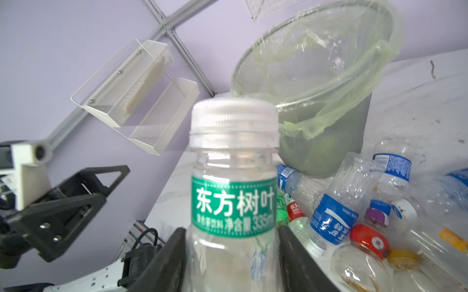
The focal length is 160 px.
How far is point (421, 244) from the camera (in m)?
0.258
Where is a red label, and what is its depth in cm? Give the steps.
Position in the image: (363, 234)
Endpoints: (366, 247), (376, 231)
Span in the image = √((376 − 366)² + (247 − 231)²) = 19 px
True span ≈ 3.3 cm
Depth = focal length × true span ÷ span in the image = 160 × 3.3 ÷ 19 = 27.8 cm
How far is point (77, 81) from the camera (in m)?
0.536
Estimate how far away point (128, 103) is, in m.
0.532
